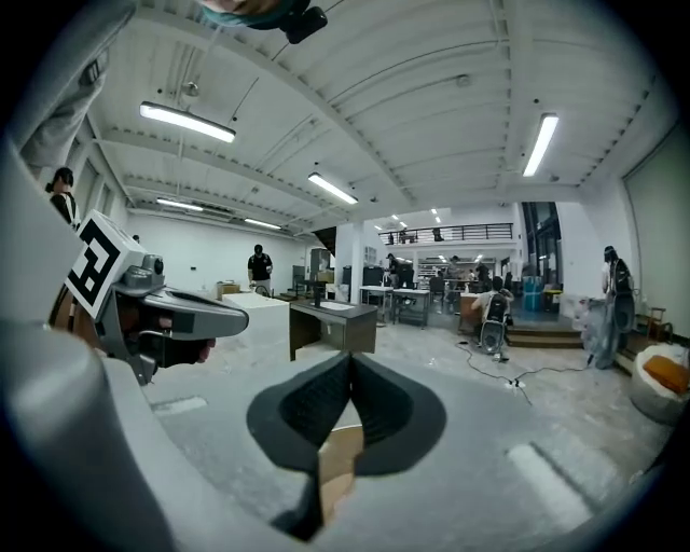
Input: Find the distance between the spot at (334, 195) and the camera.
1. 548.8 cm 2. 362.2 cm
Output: 2
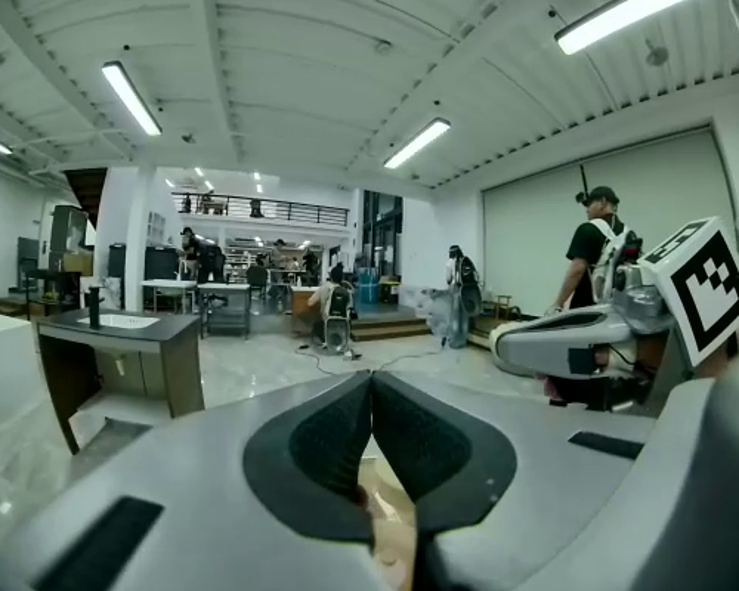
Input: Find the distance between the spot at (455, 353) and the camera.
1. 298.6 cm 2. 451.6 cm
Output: 1
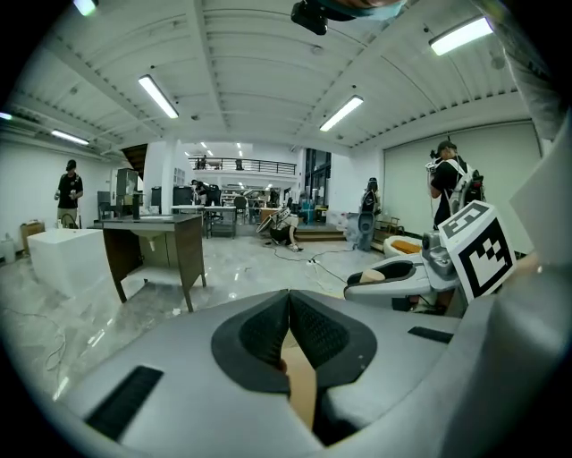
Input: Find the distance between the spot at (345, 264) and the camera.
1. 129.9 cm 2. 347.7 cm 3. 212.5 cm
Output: 3
